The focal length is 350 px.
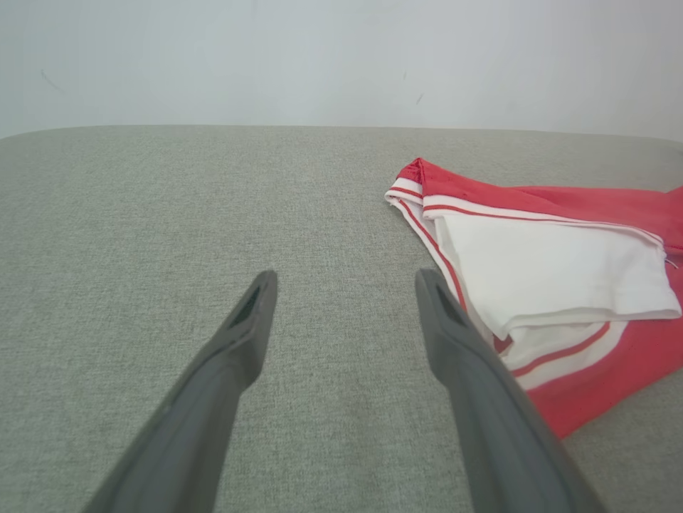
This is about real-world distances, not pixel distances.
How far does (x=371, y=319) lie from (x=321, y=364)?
40 mm

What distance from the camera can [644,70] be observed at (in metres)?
0.628

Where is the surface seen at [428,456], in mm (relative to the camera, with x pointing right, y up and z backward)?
(40, -91, -152)

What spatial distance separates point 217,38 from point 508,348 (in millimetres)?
583

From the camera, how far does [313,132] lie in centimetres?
40.9

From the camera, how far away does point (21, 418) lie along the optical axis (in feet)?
0.492

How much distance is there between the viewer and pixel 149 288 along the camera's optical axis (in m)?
0.208

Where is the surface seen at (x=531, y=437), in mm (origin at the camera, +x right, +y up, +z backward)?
(34, -32, -59)

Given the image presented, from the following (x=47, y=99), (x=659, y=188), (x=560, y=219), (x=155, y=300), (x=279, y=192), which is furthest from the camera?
(x=47, y=99)

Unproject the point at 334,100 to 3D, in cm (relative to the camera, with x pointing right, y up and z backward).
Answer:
(-1.1, 26.6, -59.9)

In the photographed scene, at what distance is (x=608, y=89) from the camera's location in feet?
2.105

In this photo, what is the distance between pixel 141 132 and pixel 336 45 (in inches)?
13.08

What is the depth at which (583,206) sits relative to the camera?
256mm

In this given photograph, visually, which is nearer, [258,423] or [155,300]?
[258,423]

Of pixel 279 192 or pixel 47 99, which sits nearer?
pixel 279 192

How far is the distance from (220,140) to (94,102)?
34.0cm

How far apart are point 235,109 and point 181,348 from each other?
509 mm

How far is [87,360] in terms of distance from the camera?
6.80 inches

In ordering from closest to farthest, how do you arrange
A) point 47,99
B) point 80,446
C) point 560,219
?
point 80,446, point 560,219, point 47,99

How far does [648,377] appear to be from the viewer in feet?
0.601

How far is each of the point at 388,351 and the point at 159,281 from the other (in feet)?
0.479

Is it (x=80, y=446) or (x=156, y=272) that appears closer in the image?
(x=80, y=446)

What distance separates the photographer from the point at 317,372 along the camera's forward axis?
0.177 meters
